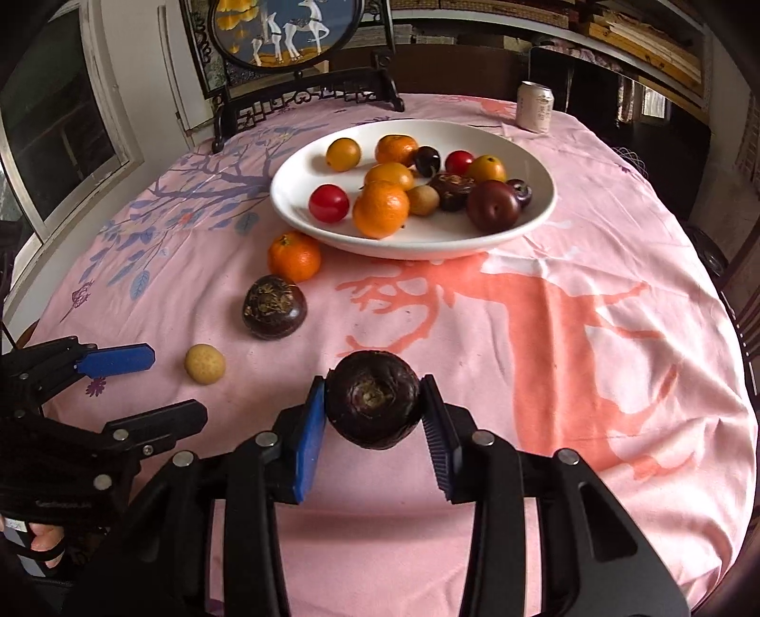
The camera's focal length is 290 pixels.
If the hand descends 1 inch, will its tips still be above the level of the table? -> No.
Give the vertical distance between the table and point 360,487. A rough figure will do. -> It's 0 inches up.
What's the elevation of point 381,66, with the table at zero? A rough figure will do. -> It's 3 inches up.
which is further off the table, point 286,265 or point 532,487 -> Point 532,487 is higher.
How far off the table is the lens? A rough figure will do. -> The camera is at 5 inches.
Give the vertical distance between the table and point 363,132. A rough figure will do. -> It's 1 inch up.
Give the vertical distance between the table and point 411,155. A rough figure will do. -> It's 1 inch up.
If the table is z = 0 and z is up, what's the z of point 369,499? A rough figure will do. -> It's 0 inches up.
